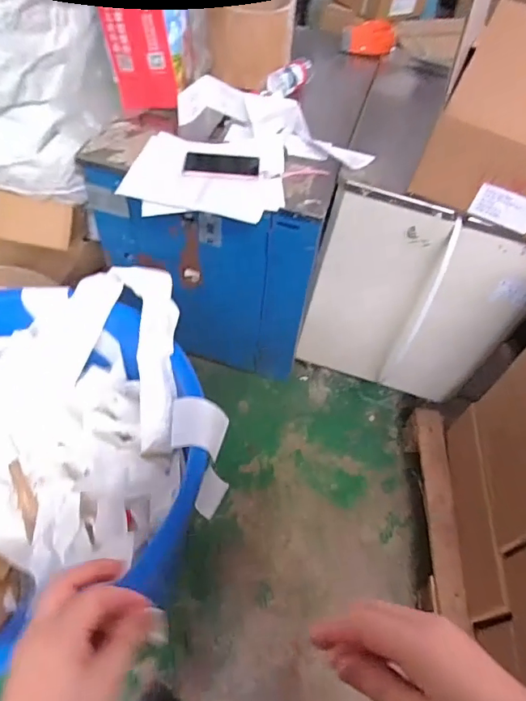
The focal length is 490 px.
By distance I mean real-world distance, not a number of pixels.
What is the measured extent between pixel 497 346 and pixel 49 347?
3.419 feet

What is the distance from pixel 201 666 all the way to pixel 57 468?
2.154 ft

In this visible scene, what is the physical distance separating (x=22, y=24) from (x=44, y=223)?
0.43 meters

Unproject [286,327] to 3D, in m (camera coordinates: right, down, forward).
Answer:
(0.062, -0.062, 1.319)

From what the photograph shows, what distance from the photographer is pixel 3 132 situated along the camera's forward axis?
1128mm

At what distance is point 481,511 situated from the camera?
1.13m

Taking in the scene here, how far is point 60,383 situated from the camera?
839 millimetres

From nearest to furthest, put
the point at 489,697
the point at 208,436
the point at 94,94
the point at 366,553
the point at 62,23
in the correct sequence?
the point at 489,697 → the point at 208,436 → the point at 62,23 → the point at 94,94 → the point at 366,553

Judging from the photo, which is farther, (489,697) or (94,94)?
(94,94)

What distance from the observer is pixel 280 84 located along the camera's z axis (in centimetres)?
120.1

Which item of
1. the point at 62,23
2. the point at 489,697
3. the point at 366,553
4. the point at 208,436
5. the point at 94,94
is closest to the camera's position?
the point at 489,697

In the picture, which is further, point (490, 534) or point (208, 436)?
point (490, 534)

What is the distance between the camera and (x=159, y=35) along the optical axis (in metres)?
1.02

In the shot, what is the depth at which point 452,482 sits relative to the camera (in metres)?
1.26

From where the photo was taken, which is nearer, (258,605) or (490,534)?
(490,534)

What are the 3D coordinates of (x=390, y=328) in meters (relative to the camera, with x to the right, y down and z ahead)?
(0.343, -0.060, 1.311)

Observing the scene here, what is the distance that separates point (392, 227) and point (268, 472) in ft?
2.49

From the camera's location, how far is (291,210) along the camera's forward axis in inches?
39.94

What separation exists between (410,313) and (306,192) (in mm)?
428

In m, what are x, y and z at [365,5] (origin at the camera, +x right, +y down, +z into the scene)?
(0.331, -1.116, 1.577)

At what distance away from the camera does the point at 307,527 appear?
4.572 ft

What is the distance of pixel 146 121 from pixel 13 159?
0.35 meters

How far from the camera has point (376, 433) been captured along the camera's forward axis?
60.56 inches
